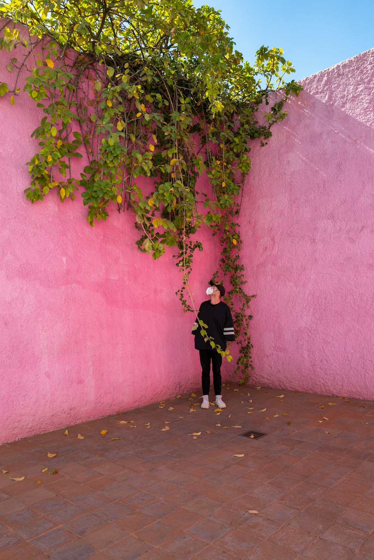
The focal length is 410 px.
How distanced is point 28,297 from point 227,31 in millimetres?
4018

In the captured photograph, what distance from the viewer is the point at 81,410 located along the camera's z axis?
4.47 metres

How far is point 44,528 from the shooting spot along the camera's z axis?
2.46m

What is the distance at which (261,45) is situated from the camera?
5453mm

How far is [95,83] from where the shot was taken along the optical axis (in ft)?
13.3

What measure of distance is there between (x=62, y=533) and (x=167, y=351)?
10.3ft

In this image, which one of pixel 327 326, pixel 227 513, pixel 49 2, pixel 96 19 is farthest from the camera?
pixel 327 326

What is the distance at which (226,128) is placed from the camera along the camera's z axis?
226 inches

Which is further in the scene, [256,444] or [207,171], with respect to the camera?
[207,171]

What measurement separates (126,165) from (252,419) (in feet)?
10.1

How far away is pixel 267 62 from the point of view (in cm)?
565

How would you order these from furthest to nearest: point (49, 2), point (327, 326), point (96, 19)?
point (327, 326), point (96, 19), point (49, 2)

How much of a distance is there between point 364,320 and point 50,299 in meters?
3.62

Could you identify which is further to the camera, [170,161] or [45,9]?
[170,161]

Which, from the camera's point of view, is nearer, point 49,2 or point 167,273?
point 49,2

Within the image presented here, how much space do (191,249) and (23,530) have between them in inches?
147

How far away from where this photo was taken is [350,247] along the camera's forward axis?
201 inches

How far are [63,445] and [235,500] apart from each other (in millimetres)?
1834

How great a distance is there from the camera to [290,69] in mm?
5566

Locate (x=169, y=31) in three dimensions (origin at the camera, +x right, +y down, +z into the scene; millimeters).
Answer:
(-189, -2648, 4418)

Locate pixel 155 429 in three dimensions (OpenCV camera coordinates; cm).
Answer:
(-33, 154, 427)

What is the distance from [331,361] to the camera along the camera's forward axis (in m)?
5.25

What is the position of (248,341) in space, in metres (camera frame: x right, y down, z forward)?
(0.89, 0.89, 5.98)
